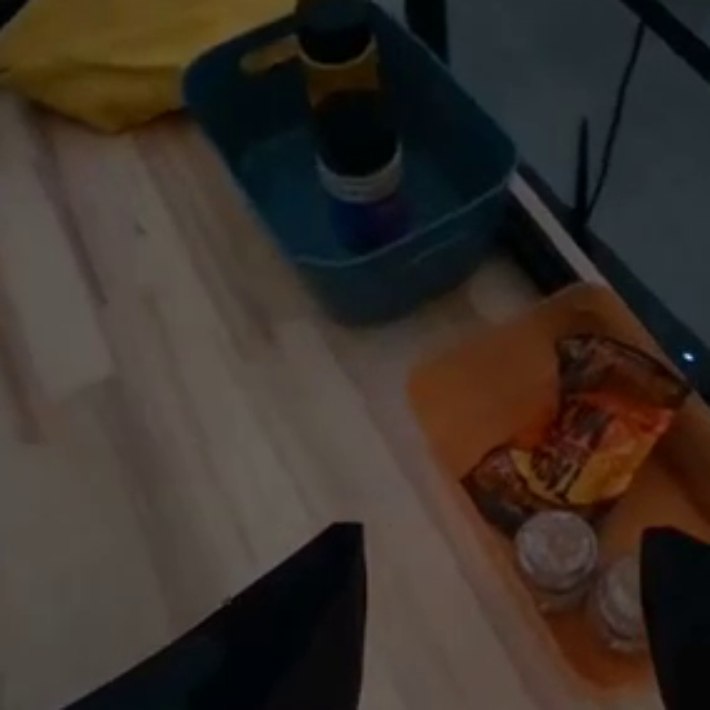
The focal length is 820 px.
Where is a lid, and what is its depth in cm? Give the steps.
Location: (334, 11)
Endpoints: (296, 31), (368, 19)
Size in pixels = sqrt((368 - 296)**2 + (31 - 19)**2) = 73 px
Actual size ~ 4.2 cm
Distance from the camera = focal length * actual size / size in pixels = 820 * 4.2 / 73 = 47.2 cm
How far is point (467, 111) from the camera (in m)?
0.492
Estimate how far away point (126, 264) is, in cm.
53.5
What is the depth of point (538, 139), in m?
1.870
